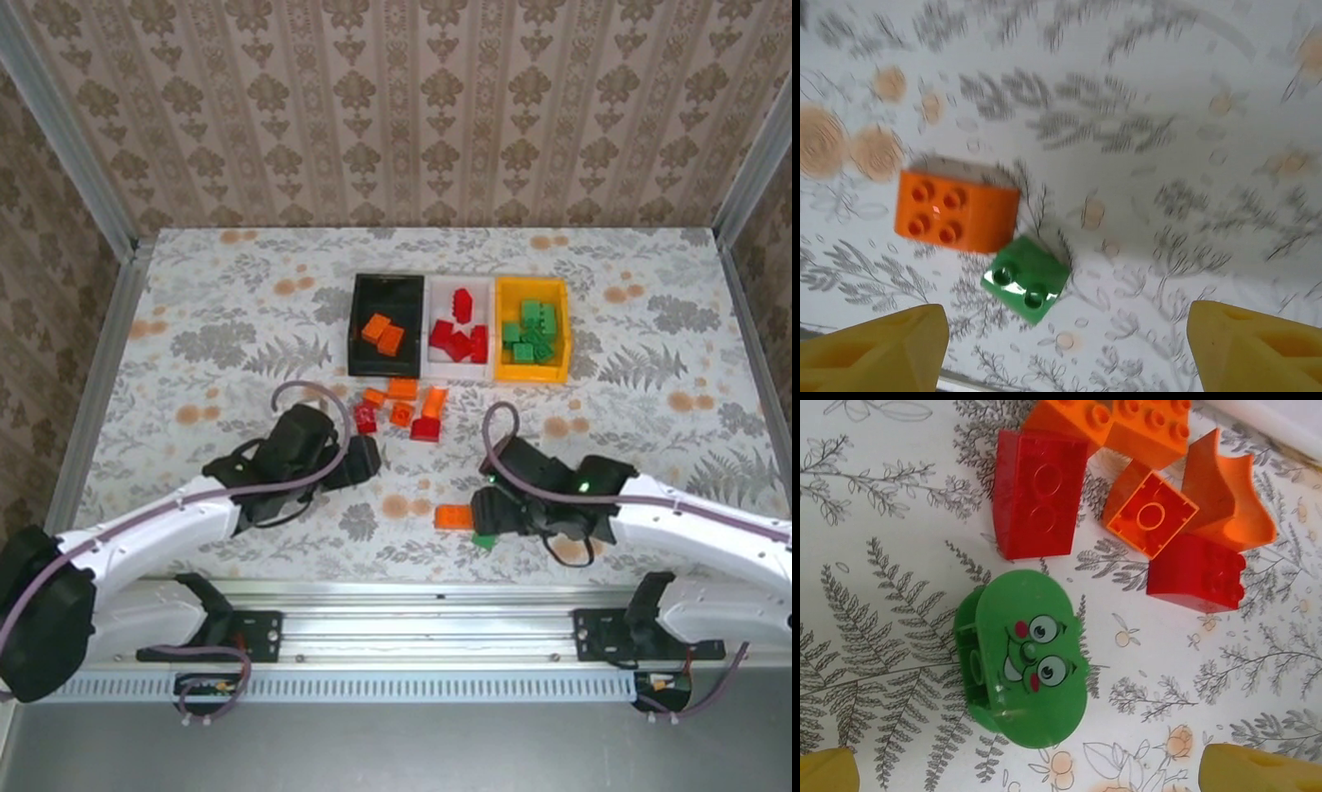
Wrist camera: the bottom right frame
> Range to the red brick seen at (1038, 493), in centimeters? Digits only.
14.7
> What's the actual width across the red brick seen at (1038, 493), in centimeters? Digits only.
3.6
